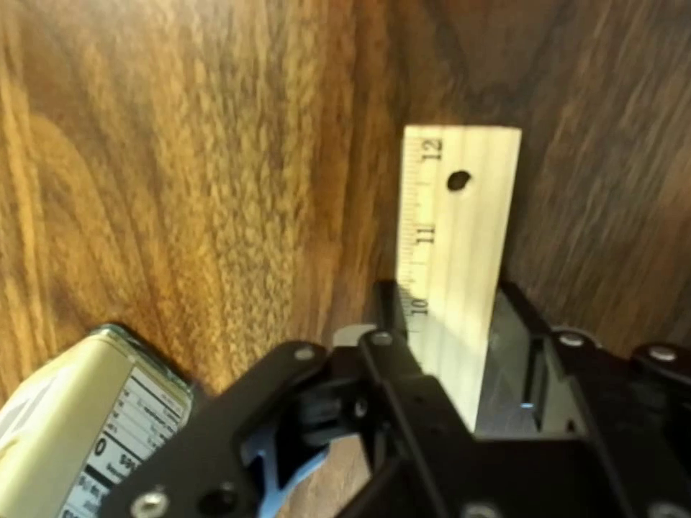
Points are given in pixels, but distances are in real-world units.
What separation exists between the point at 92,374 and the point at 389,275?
0.092 meters

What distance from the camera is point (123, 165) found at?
0.147 meters

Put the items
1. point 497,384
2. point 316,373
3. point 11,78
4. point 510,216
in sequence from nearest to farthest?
point 316,373 < point 11,78 < point 510,216 < point 497,384

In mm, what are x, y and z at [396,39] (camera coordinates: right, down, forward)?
(13, -56, 134)

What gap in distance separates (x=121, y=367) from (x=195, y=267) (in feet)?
0.125

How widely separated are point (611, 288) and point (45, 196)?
0.176m

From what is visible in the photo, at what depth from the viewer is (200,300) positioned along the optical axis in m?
0.170

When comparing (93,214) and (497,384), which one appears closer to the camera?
(93,214)

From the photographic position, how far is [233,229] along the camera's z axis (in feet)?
0.518

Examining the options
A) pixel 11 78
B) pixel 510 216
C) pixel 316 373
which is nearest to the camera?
pixel 316 373

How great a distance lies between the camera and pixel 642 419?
0.299ft

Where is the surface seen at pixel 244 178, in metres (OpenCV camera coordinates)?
(-0.029, -0.023, 0.151)

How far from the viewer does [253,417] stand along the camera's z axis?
0.322 feet

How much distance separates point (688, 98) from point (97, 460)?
18.4 cm

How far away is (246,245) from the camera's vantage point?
161mm

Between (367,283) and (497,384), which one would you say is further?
(497,384)

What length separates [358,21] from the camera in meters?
0.132

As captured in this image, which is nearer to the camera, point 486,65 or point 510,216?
point 486,65

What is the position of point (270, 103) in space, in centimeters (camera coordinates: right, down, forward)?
(-2.0, -4.1, 14.1)

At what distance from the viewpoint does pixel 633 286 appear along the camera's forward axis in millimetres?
173

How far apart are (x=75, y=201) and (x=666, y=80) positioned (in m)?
0.167

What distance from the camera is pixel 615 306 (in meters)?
0.176
